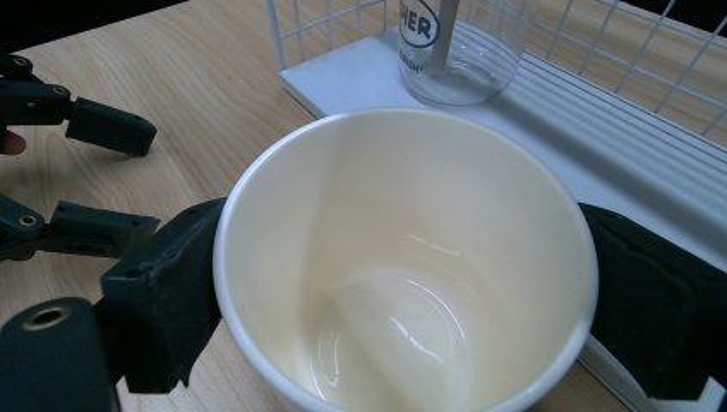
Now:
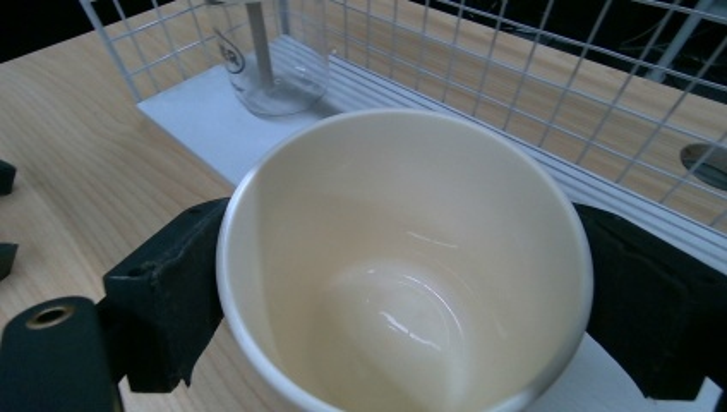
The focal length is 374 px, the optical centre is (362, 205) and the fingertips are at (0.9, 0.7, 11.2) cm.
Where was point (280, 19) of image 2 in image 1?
out of view
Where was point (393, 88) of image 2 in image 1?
[580, 85]
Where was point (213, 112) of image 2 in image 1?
[367, 90]
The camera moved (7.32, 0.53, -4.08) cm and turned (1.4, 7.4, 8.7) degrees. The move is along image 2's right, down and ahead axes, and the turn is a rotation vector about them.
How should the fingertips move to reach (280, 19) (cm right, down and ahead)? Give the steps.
Same point in image 1: out of view, so can't triangulate
Estimated depth ≈ 21.0 cm
Right of the camera = (x - centre x) · depth / focal length = (280 - 362) · 21.0 / 374 = -4.6 cm
Down from the camera = (y - centre y) · depth / focal length = (19 - 205) · 21.0 / 374 = -10.4 cm
Offset = (right, down, depth) - fingertips = (-4.6, -10.4, 21.0) - (0.9, 0.7, 11.2) = (-5.5, -11.1, 9.8) cm
Between the fingers? no
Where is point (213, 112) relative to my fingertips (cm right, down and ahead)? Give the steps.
Same point in image 1: (367, 90)
Lens distortion: small
With the camera's turn undone = (367, 90) rotated by (-1.4, -7.4, -8.7) degrees = (302, 103)
Parallax in x = 302 - 213 = 89 px
Pixels from centre = 302 - 362 = -60 px
Depth = (focal length · move right - pixels from centre · move ahead) / parallax = (374 · 7.32 - (-60) · (-4.08)) / 89 = (2737.68 - 244.8) / 89 = 2492.88 / 89 = 28.0 cm
Right of the camera = (x - centre x) · depth / focal length = (213 - 362) · 28.0 / 374 = -11.2 cm
Down from the camera = (y - centre y) · depth / focal length = (112 - 205) · 28.0 / 374 = -7.0 cm
Offset = (right, down, depth) - fingertips = (-11.2, -7.0, 28.0) - (0.9, 0.7, 11.2) = (-12.1, -7.7, 16.8) cm
Between the fingers? no
